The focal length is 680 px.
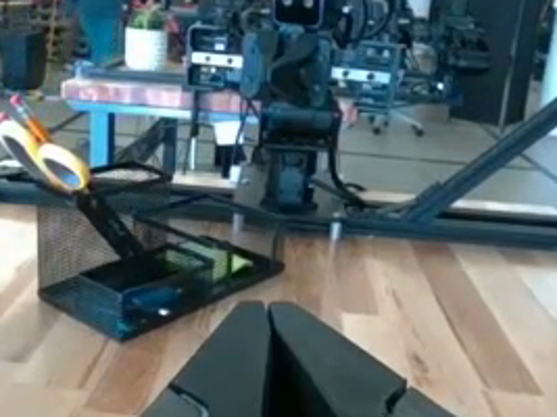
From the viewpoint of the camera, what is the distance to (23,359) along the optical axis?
1.487 ft

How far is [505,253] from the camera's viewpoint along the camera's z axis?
0.759 m

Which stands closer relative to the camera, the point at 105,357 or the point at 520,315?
the point at 105,357

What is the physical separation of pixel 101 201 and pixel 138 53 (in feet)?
5.614

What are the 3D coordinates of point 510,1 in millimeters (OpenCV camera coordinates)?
(1355, -1223, 4125)

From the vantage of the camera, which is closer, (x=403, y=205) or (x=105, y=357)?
(x=105, y=357)

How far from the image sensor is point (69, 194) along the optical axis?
0.485m

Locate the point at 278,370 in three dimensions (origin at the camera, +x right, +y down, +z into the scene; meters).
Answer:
(0.000, 0.020, 0.085)

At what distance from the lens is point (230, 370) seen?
77 millimetres

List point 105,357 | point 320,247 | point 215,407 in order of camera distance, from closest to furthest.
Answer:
point 215,407 → point 105,357 → point 320,247

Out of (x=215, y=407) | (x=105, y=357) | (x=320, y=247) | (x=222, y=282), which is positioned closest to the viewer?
(x=215, y=407)

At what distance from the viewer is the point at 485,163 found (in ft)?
2.469

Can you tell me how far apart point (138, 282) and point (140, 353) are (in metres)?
0.080

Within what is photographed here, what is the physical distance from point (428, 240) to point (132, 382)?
43.1 centimetres

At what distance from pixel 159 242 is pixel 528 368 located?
12.47 inches

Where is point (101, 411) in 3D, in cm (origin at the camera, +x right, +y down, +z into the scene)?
(-11.0, 12.6, 40.9)

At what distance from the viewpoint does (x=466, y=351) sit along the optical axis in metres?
0.536

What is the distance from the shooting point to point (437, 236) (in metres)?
0.779

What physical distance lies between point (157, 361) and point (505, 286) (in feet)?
1.183

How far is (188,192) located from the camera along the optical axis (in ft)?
2.644

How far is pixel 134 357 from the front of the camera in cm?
47.2

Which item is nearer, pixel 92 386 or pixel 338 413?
pixel 338 413

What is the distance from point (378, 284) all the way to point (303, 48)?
0.236 meters
